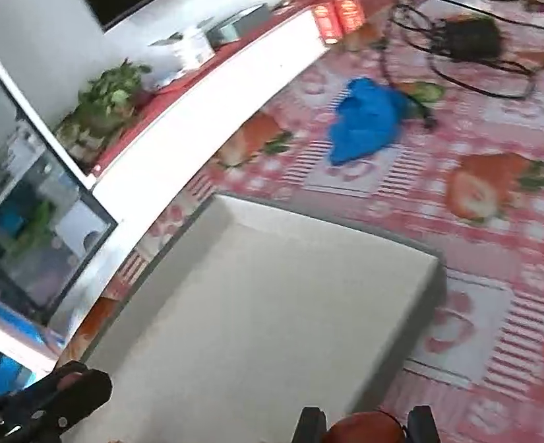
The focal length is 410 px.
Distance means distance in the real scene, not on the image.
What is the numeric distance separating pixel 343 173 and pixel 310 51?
2083 mm

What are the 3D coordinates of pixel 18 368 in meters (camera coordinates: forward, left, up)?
(1.113, 0.878, -0.409)

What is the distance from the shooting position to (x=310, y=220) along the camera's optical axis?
282 mm

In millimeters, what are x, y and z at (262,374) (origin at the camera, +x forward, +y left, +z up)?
(240, 8, -93)

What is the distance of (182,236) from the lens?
0.335 m

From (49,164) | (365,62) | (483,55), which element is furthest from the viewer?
(49,164)

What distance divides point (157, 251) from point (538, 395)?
0.316 meters

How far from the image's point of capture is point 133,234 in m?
1.593

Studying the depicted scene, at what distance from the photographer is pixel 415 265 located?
231 millimetres

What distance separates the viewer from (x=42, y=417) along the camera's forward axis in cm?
15.0

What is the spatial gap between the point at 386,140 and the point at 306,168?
7.7 cm

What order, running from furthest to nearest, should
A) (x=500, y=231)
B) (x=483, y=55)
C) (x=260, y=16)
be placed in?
(x=260, y=16), (x=483, y=55), (x=500, y=231)

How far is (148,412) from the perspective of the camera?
257 mm

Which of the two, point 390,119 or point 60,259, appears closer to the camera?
point 390,119

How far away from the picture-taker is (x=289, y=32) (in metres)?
2.056

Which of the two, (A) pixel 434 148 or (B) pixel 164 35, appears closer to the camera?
(A) pixel 434 148

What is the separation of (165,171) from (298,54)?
1005 millimetres

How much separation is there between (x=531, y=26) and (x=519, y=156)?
1.044ft

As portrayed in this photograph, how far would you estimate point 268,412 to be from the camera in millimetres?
219

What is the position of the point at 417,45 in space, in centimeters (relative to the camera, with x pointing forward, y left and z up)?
(50.2, -18.2, 25.1)

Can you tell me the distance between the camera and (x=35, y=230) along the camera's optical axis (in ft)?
4.575

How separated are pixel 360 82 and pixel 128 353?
345 millimetres

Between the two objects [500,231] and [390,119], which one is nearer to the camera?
[500,231]
